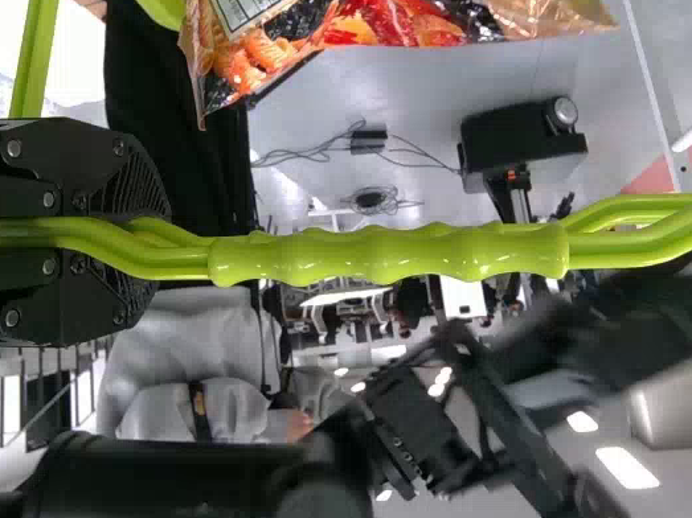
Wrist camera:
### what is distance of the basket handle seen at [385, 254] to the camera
Maybe 14.0 centimetres.

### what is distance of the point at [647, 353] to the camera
Maybe 26.6 centimetres.

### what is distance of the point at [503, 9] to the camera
Maybe 23.2 centimetres.

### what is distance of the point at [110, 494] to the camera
Maybe 29.9 centimetres.

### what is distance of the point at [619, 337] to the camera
Maybe 26.9 centimetres.

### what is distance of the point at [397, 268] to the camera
Maybe 14.0 centimetres.

